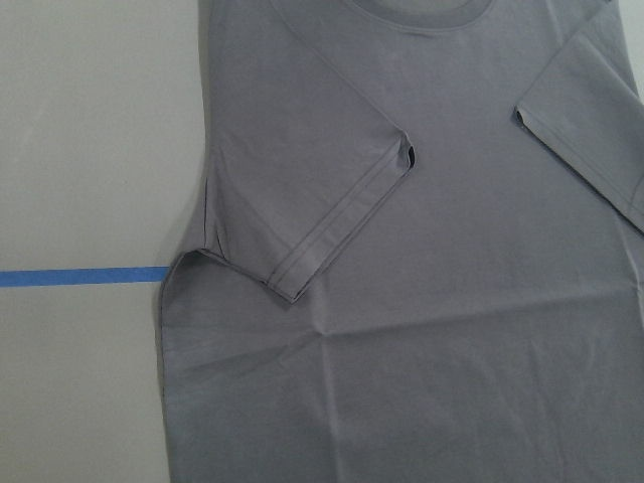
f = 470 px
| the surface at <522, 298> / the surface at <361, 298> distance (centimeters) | 13.5 |
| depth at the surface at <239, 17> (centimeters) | 38.2 |
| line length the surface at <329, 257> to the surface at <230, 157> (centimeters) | 10.5 |
